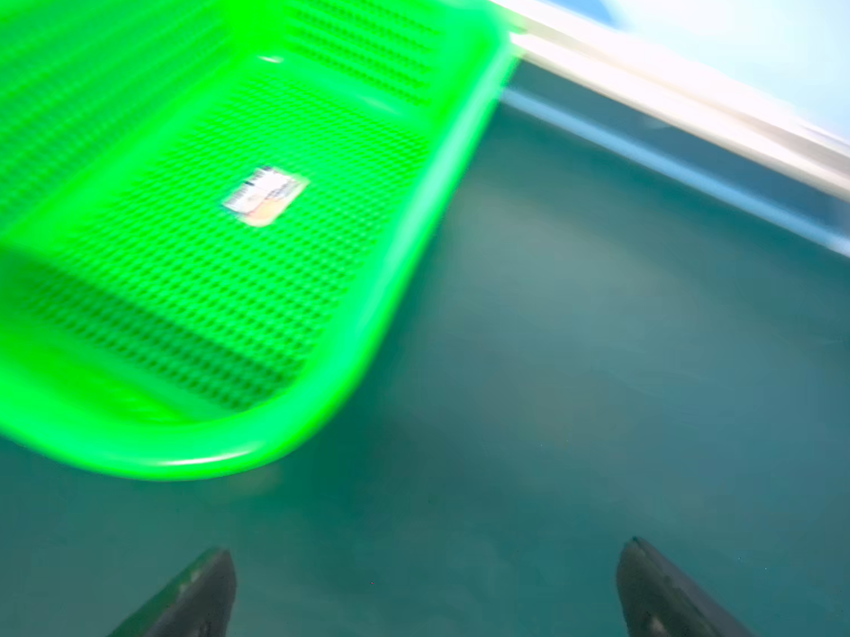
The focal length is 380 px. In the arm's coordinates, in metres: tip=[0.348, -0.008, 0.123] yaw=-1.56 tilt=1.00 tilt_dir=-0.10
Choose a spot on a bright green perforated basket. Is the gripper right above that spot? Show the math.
Bright green perforated basket: at (152, 336)
Where the gripper would land: (377, 553)
Offset right in the image: about -0.140 m
Offset up in the image: about 0.107 m
Image right, in the arm's axes = (cos(yaw), sin(yaw)) = (cos(-1.56), sin(-1.56)) = (0.011, -1.000)
Image up, in the arm's axes = (-sin(yaw), cos(yaw)) = (1.000, 0.011)
Move = offset right * image right + offset up * image up = -0.140 * (0.011, -1.000) + 0.107 * (1.000, 0.011) = (0.105, 0.141) m
Goal = tip + move = (0.348, -0.008) + (0.105, 0.141) = (0.453, 0.133) m
Distance to move = sqrt(0.105^2 + 0.141^2) = 0.176 m
Lined up (within 0.02 m)? 0.176 >= 0.02, so no
